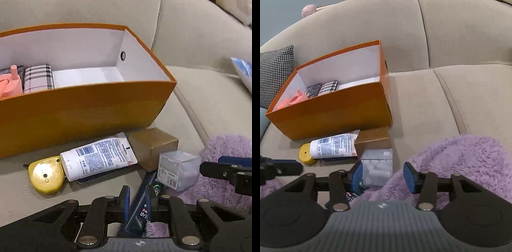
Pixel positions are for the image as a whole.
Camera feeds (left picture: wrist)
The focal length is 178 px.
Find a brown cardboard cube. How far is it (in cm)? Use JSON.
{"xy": [154, 147], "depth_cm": 25.0}
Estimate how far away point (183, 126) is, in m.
0.392
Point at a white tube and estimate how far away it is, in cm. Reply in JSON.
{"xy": [98, 158], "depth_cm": 24.1}
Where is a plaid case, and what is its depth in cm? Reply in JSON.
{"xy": [38, 78], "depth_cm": 27.9}
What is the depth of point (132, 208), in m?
0.231
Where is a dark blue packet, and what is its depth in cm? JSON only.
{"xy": [139, 213], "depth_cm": 22.7}
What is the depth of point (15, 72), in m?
0.195
